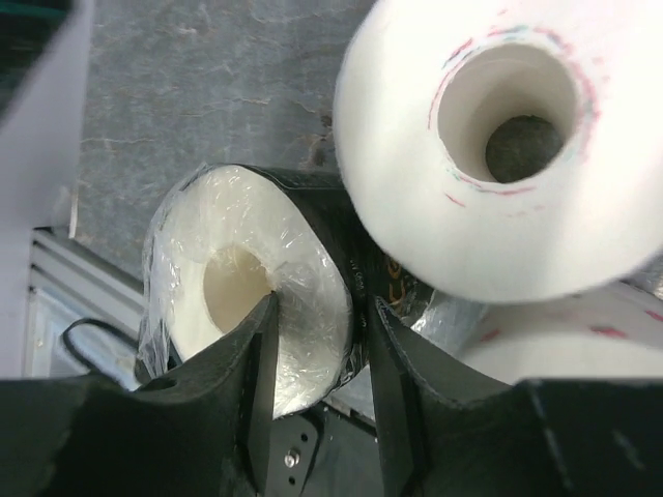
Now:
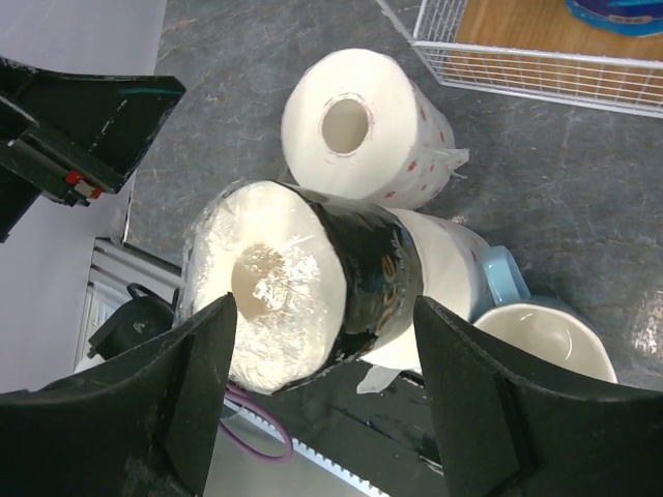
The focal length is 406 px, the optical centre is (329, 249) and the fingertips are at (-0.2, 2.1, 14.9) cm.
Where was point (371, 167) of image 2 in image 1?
[577, 228]
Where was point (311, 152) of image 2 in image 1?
[404, 167]
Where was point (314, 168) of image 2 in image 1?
[411, 204]
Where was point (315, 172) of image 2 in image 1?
[414, 214]
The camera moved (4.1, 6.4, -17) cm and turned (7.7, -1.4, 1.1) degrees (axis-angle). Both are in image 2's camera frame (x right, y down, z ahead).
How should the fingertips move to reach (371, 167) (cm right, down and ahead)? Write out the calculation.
Same point in image 1: (577, 228)
Lens distortion: small
Corrected for the turn = (577, 228) rotated by (-7.7, 1.4, -1.1) degrees = (591, 278)
Disparity in x = 591 - 371 = 220 px
Pixels from centre = 591 - 329 = 262 px
Depth = (focal length · move right - pixels from centre · move ahead) / disparity = (406 · 4.1 - 262 · (-17)) / 220 = (1664.6 - (-4454)) / 220 = 6118.6 / 220 = 27.8 cm
Right of the camera = (x - centre x) · depth / focal length = (371 - 329) · 27.8 / 406 = 2.9 cm
Down from the camera = (y - centre y) · depth / focal length = (167 - 249) · 27.8 / 406 = -5.6 cm
From the fingertips = (right, down, depth) - fingertips = (2.9, -5.6, 27.8) - (-0.2, 2.1, 14.9) = (3.1, -7.7, 12.9) cm
Between the fingers? no
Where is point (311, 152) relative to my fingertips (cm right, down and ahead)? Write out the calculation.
Same point in image 1: (404, 167)
Lens distortion: small
Corrected for the turn = (404, 167) rotated by (-7.7, 1.4, -1.1) degrees = (412, 221)
Disparity in x = 412 - 311 = 101 px
Pixels from centre = 412 - 329 = 83 px
Depth = (focal length · move right - pixels from centre · move ahead) / disparity = (406 · 4.1 - 83 · (-17)) / 101 = (1664.6 - (-1411)) / 101 = 3075.6 / 101 = 30.5 cm
Right of the camera = (x - centre x) · depth / focal length = (311 - 329) · 30.5 / 406 = -1.4 cm
Down from the camera = (y - centre y) · depth / focal length = (152 - 249) · 30.5 / 406 = -7.3 cm
From the fingertips = (right, down, depth) - fingertips = (-1.4, -7.3, 30.5) - (-0.2, 2.1, 14.9) = (-1.2, -9.4, 15.6) cm
Between the fingers? no
